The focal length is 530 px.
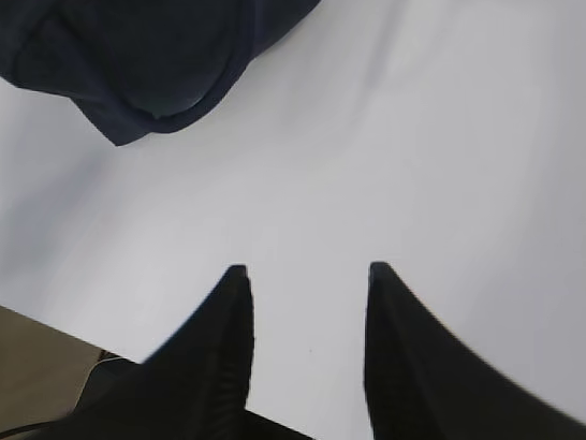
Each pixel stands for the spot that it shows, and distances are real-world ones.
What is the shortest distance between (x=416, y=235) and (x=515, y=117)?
12.6 cm

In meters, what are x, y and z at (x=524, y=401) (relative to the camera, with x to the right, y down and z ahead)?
(0.030, 0.024, 0.070)

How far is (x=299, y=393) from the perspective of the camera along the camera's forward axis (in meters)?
0.442

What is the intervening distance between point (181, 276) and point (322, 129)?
17.8cm

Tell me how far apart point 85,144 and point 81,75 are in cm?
17.5

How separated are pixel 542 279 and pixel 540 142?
0.109 m

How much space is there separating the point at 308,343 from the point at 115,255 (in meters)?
0.189

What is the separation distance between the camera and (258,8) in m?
0.375

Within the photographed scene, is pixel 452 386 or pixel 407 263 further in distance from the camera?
pixel 407 263

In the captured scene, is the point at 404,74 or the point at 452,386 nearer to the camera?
the point at 452,386

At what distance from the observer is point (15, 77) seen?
325mm

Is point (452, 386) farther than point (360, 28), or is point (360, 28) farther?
point (360, 28)

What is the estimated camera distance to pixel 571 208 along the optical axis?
16.15 inches

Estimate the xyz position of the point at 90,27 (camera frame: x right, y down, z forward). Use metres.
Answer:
(-0.123, -0.117, 0.321)

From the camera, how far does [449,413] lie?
2.64 inches

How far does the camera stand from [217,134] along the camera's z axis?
47.1 cm

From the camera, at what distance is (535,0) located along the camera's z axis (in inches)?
16.81

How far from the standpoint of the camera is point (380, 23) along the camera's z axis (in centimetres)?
45.0

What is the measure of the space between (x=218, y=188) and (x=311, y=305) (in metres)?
0.131

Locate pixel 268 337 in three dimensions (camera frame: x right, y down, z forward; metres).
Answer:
(-0.020, 0.098, 0.449)

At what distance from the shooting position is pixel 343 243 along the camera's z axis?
0.443 meters
